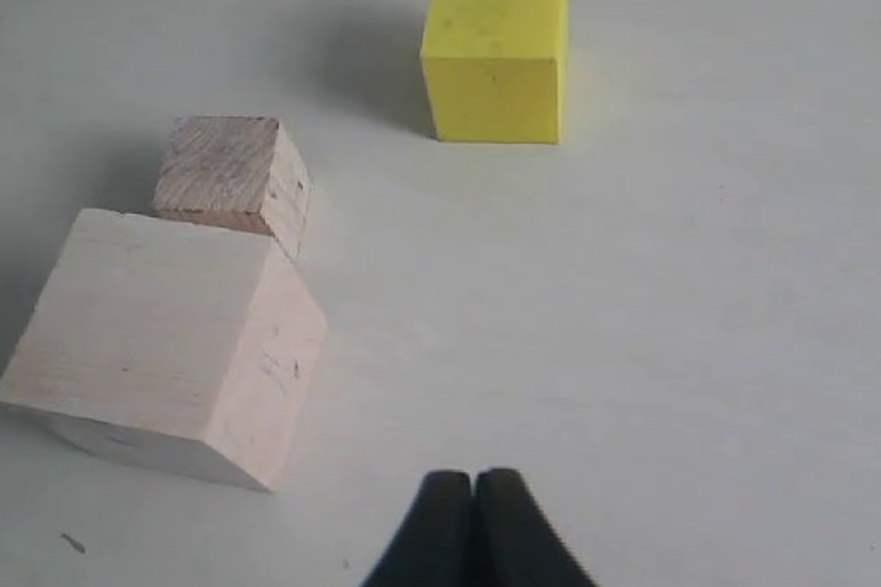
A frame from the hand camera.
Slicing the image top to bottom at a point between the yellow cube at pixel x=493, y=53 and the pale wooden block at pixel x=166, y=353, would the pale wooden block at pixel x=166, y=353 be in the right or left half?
Left
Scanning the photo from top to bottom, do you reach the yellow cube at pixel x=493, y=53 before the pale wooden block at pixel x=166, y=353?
Yes
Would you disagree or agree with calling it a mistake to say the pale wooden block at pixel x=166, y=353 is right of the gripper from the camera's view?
Agree
